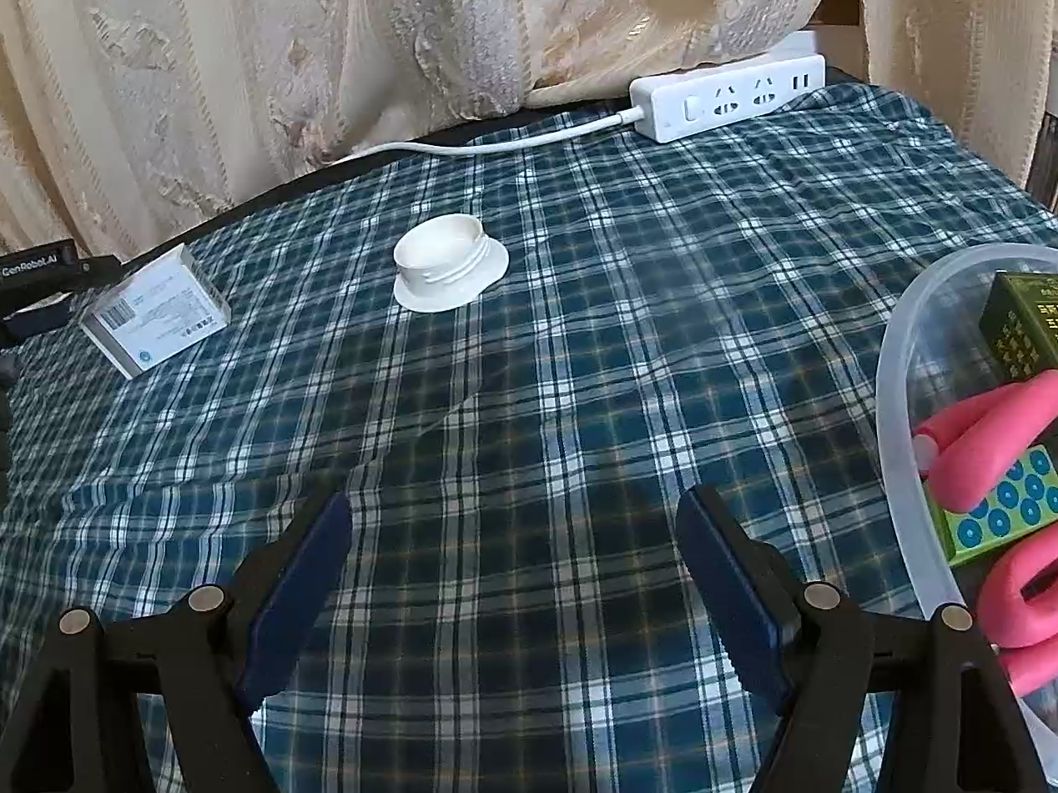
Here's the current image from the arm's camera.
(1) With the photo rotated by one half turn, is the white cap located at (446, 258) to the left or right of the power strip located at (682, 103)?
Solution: Right.
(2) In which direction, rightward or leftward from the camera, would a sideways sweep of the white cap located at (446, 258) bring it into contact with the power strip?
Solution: Rightward.
